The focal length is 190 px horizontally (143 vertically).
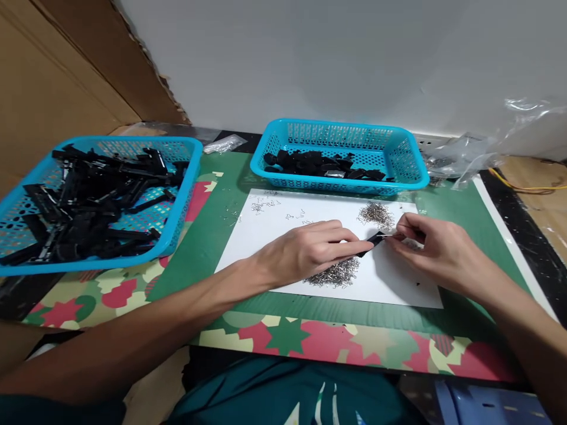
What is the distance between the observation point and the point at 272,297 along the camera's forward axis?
0.241 m

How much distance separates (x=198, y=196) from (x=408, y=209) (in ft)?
1.202

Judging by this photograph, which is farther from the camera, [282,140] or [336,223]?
[282,140]

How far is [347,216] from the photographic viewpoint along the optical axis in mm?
304

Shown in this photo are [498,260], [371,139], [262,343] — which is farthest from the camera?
[371,139]

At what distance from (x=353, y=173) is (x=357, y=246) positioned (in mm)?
155

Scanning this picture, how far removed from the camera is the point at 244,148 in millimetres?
427

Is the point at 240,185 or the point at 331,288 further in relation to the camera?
the point at 240,185

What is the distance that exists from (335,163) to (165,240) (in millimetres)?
265

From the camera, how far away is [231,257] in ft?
0.903

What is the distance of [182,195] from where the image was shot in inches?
10.65

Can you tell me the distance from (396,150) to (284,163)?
24.4 cm

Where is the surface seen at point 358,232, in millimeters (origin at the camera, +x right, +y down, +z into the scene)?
(118, 42, 286)

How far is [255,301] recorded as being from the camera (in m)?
0.239

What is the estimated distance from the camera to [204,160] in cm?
40.1

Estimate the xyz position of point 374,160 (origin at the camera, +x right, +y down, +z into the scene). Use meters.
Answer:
(0.196, -0.151, 0.386)

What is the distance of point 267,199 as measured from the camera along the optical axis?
33.2 cm

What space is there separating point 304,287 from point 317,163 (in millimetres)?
235

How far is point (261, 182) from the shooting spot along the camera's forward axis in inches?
14.06

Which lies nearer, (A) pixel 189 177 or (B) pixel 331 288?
(B) pixel 331 288

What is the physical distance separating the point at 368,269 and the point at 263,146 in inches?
12.14

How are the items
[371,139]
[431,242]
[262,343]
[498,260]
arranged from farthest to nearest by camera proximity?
[371,139]
[498,260]
[262,343]
[431,242]

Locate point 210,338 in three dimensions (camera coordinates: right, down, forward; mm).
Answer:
(-79, 184, 222)
